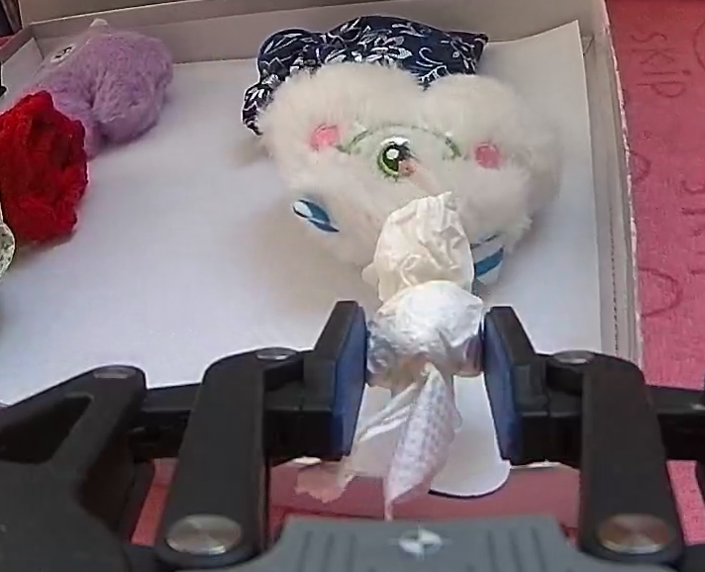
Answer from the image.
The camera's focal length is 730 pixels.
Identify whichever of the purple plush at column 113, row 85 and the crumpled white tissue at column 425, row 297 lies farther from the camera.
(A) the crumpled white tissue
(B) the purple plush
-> B
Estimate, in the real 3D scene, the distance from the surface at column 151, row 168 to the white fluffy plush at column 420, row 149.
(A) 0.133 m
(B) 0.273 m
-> A
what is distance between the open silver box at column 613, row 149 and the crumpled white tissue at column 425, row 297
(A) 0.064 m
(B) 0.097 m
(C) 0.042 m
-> B
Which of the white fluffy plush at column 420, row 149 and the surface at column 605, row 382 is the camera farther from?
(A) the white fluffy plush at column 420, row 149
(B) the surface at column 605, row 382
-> A
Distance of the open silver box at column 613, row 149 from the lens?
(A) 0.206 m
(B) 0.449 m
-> A
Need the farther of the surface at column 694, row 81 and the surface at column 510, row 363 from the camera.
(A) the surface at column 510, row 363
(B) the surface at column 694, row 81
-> B
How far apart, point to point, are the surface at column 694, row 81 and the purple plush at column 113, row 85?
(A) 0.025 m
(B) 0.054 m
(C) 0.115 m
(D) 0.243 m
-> D
